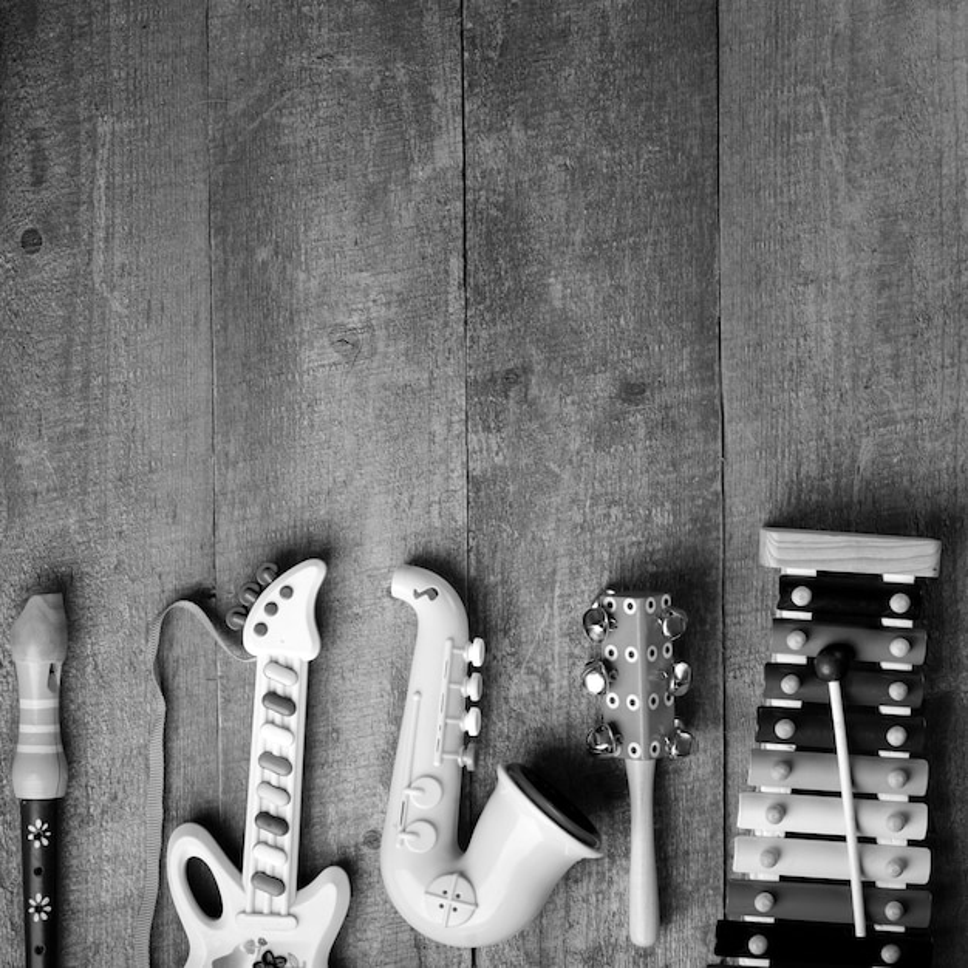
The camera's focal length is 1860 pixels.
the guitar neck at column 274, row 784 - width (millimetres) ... 28
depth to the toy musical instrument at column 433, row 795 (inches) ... 39
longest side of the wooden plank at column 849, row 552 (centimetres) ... 9
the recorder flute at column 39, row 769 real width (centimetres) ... 3
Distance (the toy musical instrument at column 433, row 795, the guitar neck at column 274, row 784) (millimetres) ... 88
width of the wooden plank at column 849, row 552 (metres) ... 0.02
